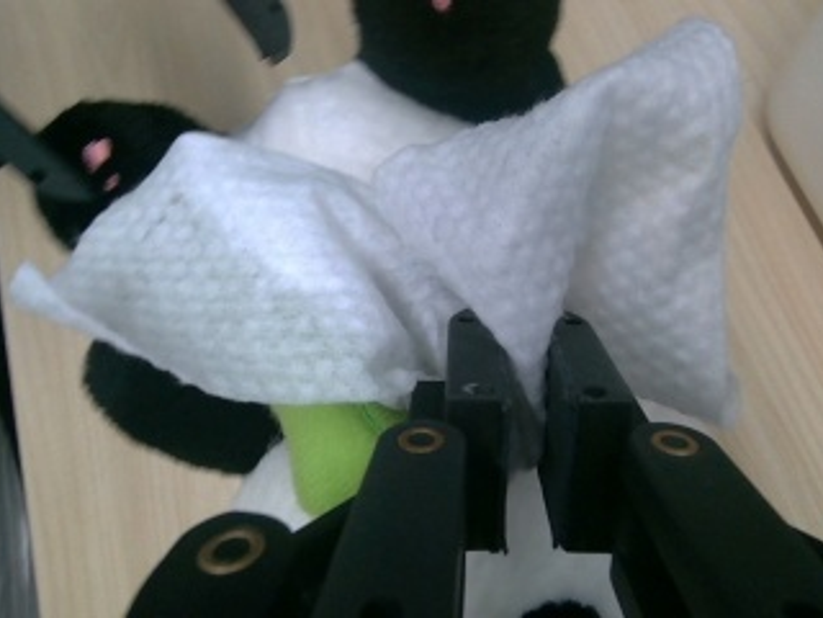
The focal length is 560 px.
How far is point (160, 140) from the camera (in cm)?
15.0
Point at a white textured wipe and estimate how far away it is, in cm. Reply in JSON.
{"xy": [273, 274], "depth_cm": 9.6}
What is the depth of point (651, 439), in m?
0.07
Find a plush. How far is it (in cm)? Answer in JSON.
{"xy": [466, 45], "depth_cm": 14.3}
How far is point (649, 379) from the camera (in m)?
0.12
